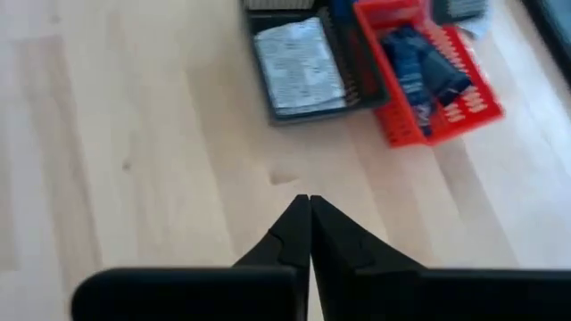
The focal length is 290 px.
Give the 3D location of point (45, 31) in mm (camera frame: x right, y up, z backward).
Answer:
(-202, 109, -243)

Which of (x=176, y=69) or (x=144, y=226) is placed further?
(x=176, y=69)

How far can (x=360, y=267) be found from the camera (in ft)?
0.193

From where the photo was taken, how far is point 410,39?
1.033 ft

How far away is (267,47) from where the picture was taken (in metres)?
0.282

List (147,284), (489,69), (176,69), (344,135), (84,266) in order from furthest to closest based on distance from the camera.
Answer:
(489,69), (344,135), (176,69), (84,266), (147,284)

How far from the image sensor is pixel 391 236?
10.81 inches

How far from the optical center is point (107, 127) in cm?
23.5

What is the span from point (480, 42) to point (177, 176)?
1.412 ft

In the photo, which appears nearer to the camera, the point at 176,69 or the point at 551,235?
the point at 176,69

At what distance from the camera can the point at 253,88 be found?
11.03 inches

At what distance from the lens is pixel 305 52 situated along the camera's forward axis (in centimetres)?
29.0

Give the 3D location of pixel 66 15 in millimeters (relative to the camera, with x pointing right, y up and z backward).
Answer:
(-191, 127, -252)

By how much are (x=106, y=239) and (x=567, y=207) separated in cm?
49.6

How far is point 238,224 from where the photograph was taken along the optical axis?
24.0 centimetres

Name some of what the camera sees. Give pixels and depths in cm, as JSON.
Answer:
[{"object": "crinkly packet", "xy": [296, 66], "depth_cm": 28.6}]

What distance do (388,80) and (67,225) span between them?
28.3 centimetres

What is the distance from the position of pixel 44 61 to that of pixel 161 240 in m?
0.177
